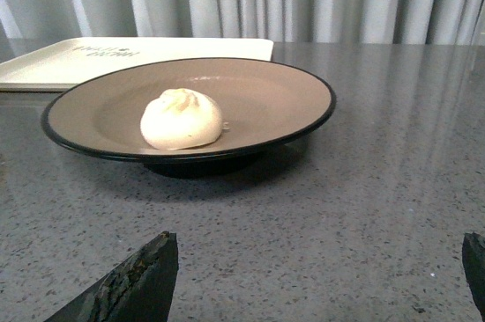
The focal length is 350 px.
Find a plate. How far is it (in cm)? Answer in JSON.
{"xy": [264, 94], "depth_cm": 33.5}
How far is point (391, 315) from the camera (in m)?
0.164
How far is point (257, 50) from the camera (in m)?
0.574
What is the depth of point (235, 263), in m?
0.191
